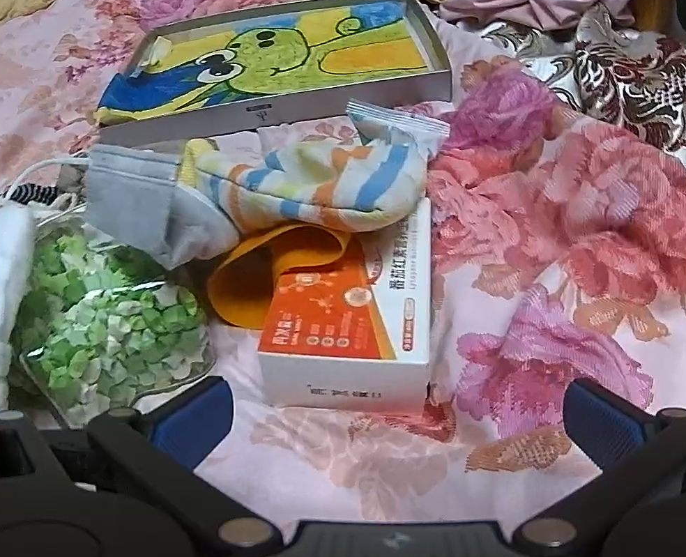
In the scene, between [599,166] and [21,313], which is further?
[599,166]

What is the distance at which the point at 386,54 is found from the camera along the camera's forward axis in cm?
56.2

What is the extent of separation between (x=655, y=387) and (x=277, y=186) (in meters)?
0.215

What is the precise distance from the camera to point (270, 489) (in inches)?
8.86

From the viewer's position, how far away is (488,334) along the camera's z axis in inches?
10.02

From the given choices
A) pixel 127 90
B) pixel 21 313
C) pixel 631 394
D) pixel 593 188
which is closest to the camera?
pixel 631 394

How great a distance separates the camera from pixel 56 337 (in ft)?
0.785

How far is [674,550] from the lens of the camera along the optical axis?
0.045m

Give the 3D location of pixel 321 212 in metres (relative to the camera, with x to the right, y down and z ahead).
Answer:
(-0.011, -0.031, 0.243)

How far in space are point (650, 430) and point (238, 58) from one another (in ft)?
2.041

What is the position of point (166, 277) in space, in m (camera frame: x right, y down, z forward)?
(-0.094, 0.000, 0.263)

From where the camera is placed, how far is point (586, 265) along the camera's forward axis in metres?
0.257

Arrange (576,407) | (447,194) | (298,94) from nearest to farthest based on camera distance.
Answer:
(576,407) < (447,194) < (298,94)

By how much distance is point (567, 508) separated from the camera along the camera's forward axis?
0.060m

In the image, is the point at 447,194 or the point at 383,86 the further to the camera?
the point at 383,86

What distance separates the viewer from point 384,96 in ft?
1.531

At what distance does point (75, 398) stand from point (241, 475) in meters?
0.093

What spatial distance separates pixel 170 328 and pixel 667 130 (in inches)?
12.60

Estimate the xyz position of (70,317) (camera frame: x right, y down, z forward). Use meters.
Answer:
(-0.151, 0.023, 0.258)

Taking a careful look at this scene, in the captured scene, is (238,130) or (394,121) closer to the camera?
(394,121)

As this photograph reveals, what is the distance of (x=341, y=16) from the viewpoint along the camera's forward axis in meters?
0.630

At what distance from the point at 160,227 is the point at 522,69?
13.85 inches

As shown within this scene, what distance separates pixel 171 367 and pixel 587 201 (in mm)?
258
